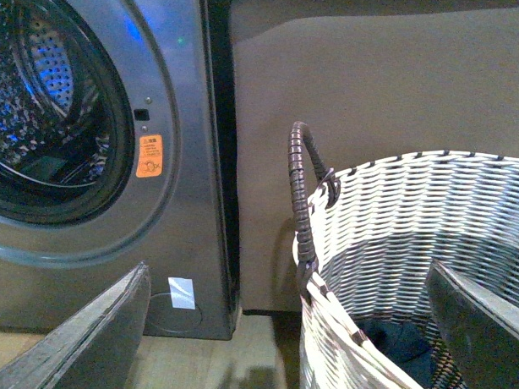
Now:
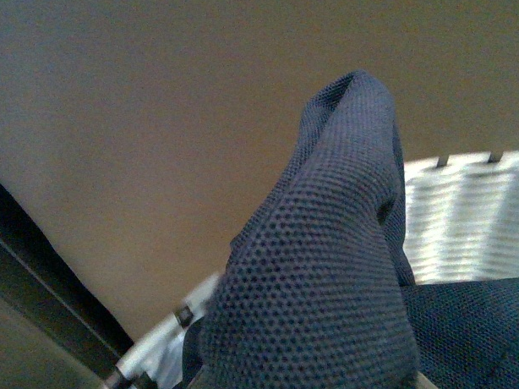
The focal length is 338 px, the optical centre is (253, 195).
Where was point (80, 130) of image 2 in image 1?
[283, 90]
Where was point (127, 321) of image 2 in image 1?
[244, 218]
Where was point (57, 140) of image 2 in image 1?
[271, 93]
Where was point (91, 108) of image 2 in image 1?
[293, 81]
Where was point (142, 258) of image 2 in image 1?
[276, 170]
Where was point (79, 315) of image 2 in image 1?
[223, 203]
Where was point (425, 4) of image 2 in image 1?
[442, 65]
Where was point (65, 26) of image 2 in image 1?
[300, 47]
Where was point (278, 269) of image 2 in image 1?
moved
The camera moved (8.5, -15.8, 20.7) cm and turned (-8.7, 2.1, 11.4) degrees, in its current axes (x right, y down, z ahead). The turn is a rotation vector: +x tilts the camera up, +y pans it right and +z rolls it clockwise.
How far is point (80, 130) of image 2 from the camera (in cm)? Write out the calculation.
In image 1: (283, 90)
Lens distortion: small
Without the rotation = (283, 90) rotated by (8.7, -2.1, -11.4) degrees = (244, 28)
Disparity in x = 244 − 80 = 164 px
Pixels from centre = 244 − 253 = -9 px
Depth = (focal length × move right − pixels from centre × move ahead) / disparity = (338 × 8.5 − (-9) × 20.7) / 164 = (2873 − (-186.3)) / 164 = 3059.3 / 164 = 18.7 cm
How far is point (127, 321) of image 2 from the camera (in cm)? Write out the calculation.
In image 1: (244, 218)
Lens distortion: small
Without the rotation = (244, 218) rotated by (8.7, -2.1, -11.4) degrees = (231, 169)
Disparity in y = 169 − 321 = -152 px
Pixels from centre = 169 − 195 = -26 px
Depth = (focal length × move down − pixels from centre × move ahead) / disparity = (338 × (-15.8) − (-26) × 20.7) / (-152) = (-5340.4 − (-538.2)) / (-152) = -4802.2 / (-152) = 31.6 cm
